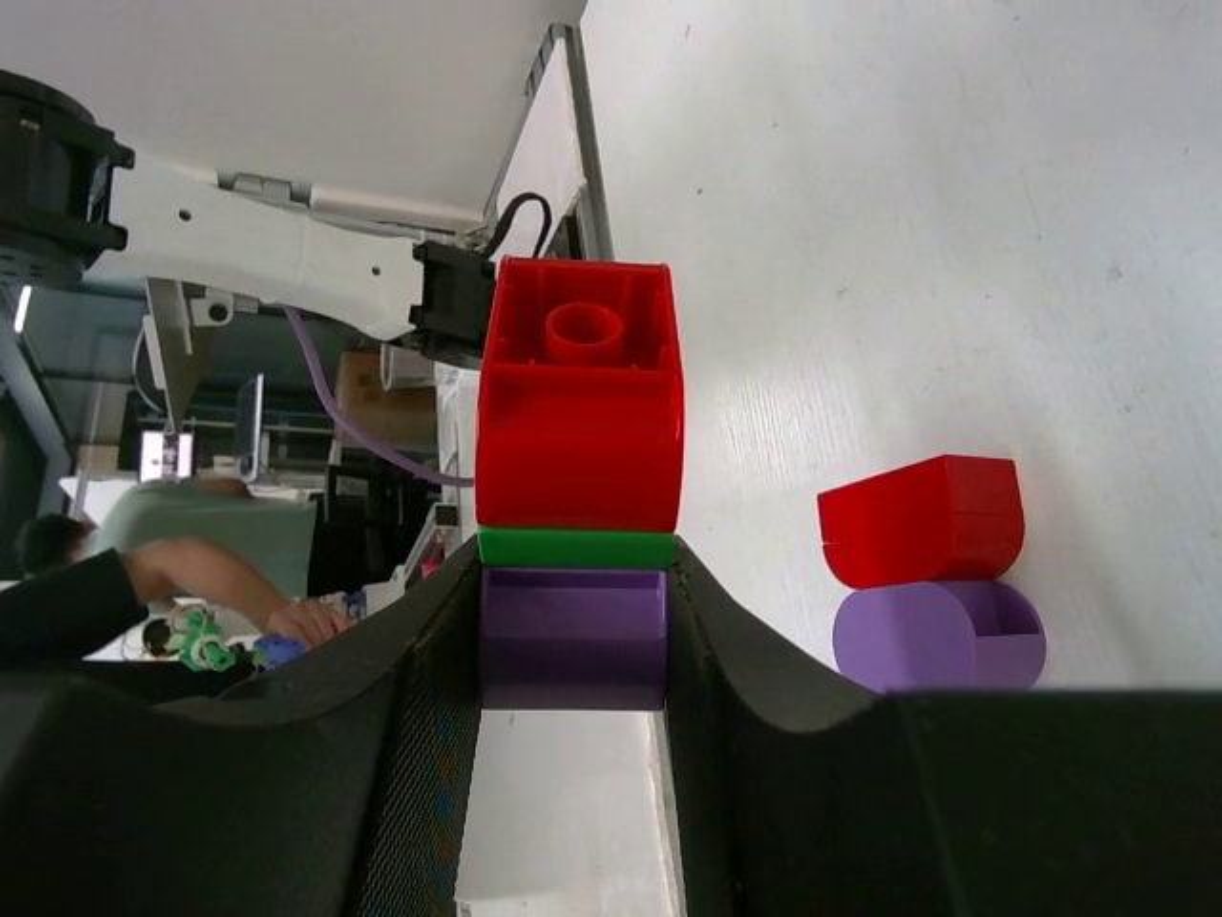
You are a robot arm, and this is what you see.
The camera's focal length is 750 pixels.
Question: Not the length, the width: how wide is the red block @ (579, 447), in inches? Number only.
Answer: 1.3

Question: Work out how far the purple lego @ (569, 639) is from the red block @ (579, 447). In inches, please. Number only.
Answer: 1.2

Question: Camera-to-purple lego @ (569, 639) range, in inches? Number only.
Answer: 4.8

